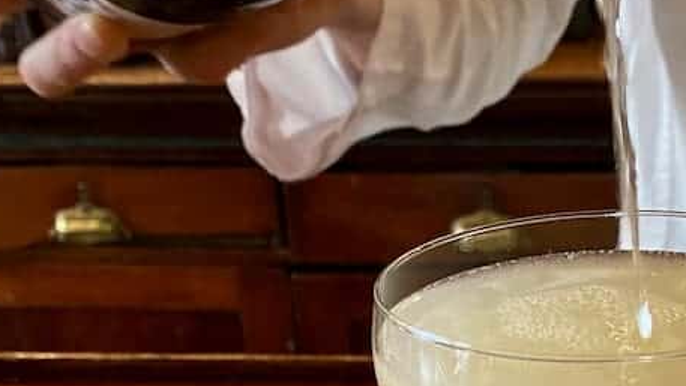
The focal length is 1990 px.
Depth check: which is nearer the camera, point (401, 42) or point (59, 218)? Point (401, 42)
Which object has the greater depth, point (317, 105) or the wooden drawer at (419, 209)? The wooden drawer at (419, 209)
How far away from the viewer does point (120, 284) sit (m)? About 1.34 m
